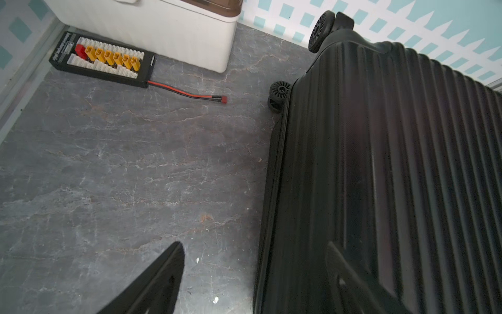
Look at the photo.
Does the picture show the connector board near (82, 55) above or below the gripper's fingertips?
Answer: Above.
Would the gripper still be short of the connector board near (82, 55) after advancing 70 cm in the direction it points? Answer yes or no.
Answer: No.
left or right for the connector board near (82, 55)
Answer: Left!
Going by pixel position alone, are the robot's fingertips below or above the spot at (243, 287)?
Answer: Above.
